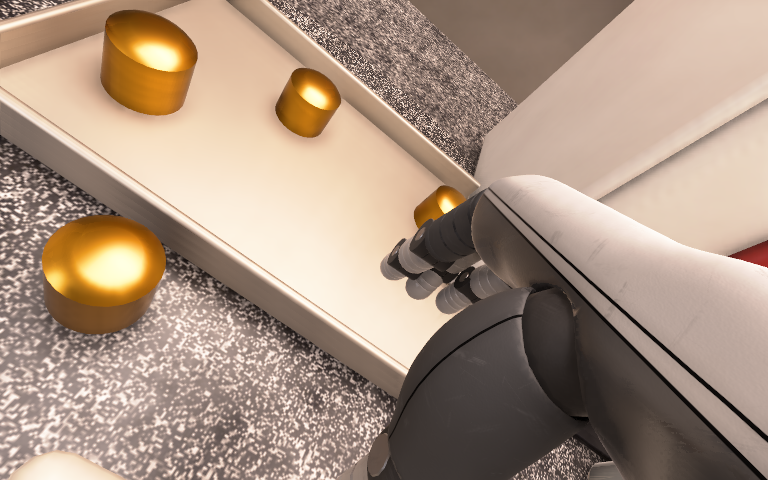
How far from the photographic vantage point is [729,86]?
0.35 meters

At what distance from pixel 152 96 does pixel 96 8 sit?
11.9 cm

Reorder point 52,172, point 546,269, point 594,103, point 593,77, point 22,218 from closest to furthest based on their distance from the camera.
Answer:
point 546,269 < point 22,218 < point 52,172 < point 594,103 < point 593,77

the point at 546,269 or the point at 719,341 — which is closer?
the point at 719,341

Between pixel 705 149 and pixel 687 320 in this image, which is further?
pixel 705 149

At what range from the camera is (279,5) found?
740 mm

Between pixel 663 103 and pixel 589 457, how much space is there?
512mm

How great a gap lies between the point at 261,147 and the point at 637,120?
1.452ft

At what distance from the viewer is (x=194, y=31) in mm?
563

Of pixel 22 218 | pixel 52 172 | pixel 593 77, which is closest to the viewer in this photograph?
pixel 22 218

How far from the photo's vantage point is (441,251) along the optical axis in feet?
0.69

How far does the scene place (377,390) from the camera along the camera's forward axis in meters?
0.47

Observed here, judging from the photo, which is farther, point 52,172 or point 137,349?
point 52,172

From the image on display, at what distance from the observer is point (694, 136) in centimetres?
36.3

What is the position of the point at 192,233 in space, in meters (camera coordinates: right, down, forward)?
(-0.178, -0.006, 0.376)

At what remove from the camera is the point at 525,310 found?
0.10m

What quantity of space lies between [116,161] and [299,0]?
552mm

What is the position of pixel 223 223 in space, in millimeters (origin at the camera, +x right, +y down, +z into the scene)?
(-176, -18, 443)

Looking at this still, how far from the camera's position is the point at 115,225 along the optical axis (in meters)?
0.32

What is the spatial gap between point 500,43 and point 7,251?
68.33 inches

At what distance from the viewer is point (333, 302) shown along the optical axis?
473 mm

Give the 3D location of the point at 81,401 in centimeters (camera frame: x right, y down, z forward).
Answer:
(-23.5, 12.6, 31.4)

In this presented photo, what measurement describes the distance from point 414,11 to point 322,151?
2.377 feet
